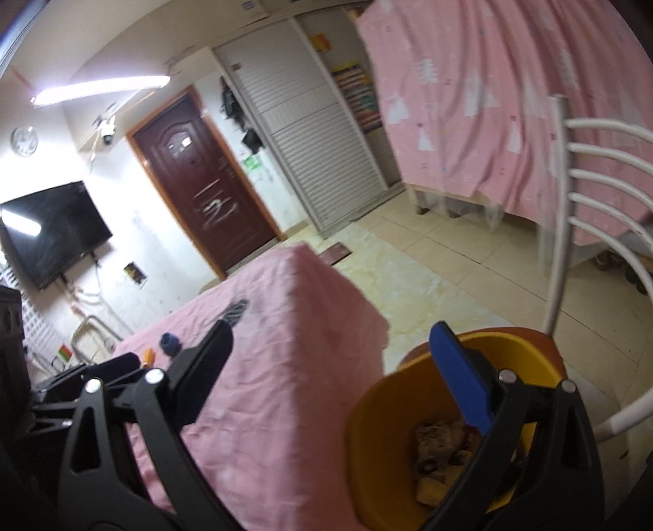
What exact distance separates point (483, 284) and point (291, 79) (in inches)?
79.05

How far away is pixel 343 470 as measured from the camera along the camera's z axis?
17.0 centimetres

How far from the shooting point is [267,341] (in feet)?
0.746

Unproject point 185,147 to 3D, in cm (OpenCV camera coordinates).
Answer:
(-153.5, -115.8, 214.6)

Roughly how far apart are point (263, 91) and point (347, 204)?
4.063 feet

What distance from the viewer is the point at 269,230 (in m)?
2.739

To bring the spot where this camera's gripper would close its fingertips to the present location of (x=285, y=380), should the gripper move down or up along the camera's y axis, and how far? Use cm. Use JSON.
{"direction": "down", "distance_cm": 6.2}

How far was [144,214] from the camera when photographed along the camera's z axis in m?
2.139

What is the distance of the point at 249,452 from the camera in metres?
0.132

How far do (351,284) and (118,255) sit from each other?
1.986 metres

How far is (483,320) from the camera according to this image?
0.890 metres

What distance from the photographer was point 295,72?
165.7 cm

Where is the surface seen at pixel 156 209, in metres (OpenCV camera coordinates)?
(-1.857, -0.511, 2.188)

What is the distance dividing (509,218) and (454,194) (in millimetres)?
402

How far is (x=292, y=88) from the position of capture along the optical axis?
67.20 inches

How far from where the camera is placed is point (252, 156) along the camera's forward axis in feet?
7.690

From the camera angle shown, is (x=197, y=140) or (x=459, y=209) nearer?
(x=459, y=209)

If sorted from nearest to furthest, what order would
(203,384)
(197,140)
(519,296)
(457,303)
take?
1. (203,384)
2. (519,296)
3. (457,303)
4. (197,140)

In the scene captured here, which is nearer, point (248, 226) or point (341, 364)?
point (341, 364)

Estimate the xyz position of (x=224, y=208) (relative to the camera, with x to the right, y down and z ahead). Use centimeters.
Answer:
(-114.0, -52.3, 250.4)

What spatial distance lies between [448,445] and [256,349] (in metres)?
0.333

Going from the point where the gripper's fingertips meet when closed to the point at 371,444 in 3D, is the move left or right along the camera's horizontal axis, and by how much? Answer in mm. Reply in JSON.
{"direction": "right", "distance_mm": 45}

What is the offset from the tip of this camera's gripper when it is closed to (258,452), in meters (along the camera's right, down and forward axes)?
(-0.052, 0.099, 0.001)

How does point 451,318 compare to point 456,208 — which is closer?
point 451,318

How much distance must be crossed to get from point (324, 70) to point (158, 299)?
7.870ft

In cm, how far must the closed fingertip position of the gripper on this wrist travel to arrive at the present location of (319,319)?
17.6

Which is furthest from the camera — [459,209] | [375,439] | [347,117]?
[347,117]
